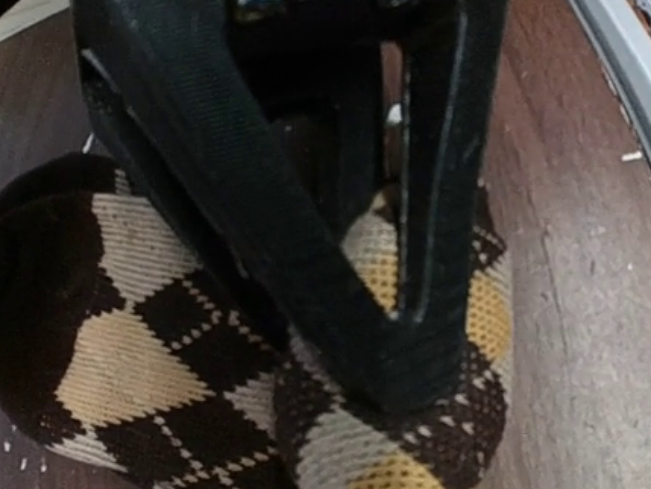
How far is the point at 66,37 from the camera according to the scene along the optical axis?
22.7cm

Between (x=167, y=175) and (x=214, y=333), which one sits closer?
(x=167, y=175)

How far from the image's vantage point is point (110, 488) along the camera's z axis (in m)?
0.120

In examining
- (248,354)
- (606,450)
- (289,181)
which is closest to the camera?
(289,181)

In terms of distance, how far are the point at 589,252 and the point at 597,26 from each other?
0.086m

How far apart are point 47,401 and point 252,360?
6.1 cm

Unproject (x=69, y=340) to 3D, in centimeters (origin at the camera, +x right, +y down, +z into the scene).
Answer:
(-7.2, 2.7, 13.0)

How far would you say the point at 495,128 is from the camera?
13.4 centimetres

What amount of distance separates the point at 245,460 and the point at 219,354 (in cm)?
2.6

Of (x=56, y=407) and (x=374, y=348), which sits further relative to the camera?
(x=56, y=407)

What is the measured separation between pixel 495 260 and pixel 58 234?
122mm

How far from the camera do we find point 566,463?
0.306 ft

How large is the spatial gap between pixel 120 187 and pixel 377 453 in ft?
0.352

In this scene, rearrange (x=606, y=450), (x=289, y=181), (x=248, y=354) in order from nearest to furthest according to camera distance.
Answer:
1. (x=289, y=181)
2. (x=606, y=450)
3. (x=248, y=354)

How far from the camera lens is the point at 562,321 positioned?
0.107 metres

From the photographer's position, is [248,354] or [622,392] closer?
[622,392]

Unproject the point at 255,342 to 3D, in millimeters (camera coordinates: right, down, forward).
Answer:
(-16, 23, 117)

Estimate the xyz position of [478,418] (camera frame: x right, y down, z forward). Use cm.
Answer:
(2.3, 2.7, 7.3)

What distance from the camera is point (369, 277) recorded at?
76 millimetres

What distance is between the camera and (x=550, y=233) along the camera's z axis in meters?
0.116

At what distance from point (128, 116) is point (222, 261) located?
0.033 metres

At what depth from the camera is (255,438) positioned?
0.107 meters

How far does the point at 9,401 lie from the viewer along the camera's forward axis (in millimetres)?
121
